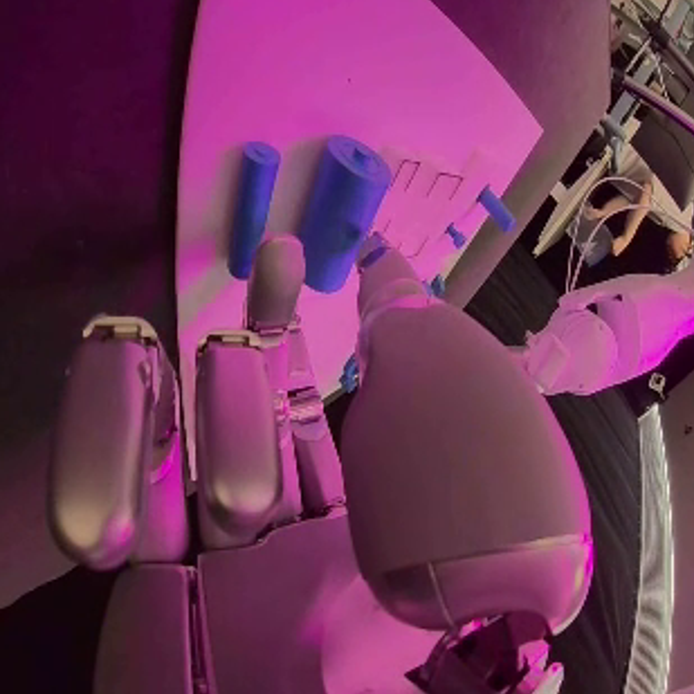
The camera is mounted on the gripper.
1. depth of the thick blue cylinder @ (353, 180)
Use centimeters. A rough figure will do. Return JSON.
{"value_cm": 12}
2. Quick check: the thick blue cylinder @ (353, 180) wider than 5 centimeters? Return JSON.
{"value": false}
